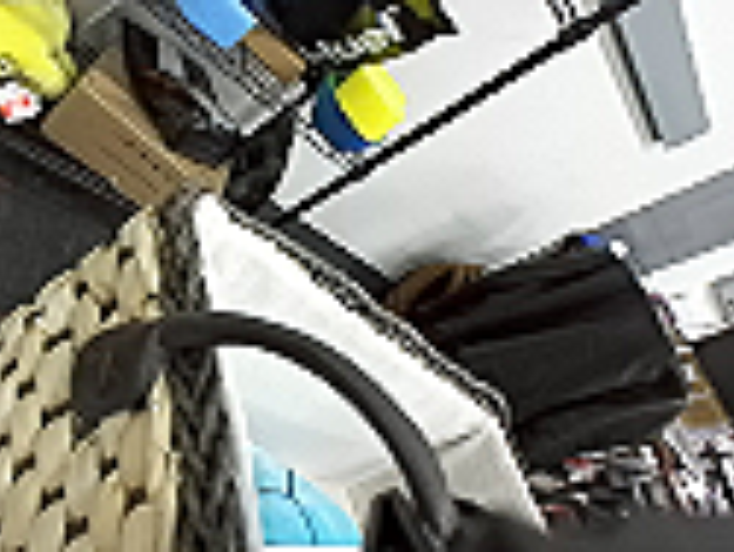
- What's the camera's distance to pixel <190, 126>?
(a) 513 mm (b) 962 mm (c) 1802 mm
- (b)
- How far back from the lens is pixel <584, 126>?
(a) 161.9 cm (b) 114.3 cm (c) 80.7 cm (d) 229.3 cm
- (a)
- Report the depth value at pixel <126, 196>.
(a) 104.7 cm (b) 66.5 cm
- (a)
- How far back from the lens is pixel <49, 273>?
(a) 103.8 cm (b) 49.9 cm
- (a)
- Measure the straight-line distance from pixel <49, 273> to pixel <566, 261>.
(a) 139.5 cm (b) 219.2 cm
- (a)
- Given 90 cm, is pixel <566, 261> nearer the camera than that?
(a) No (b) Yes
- (a)
